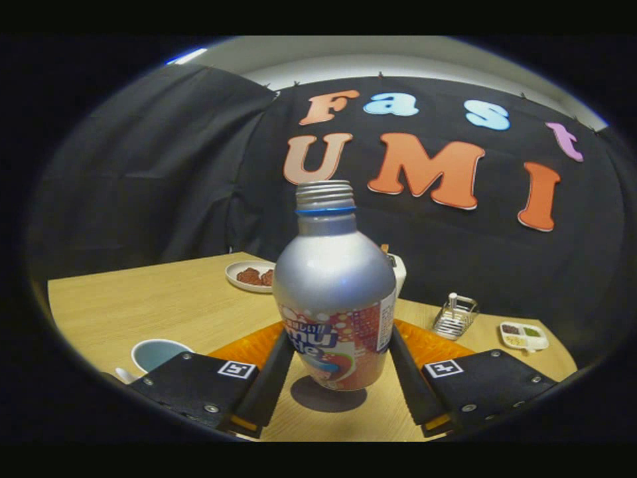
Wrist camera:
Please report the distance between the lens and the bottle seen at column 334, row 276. approximately 9 centimeters
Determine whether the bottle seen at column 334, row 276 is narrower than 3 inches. yes
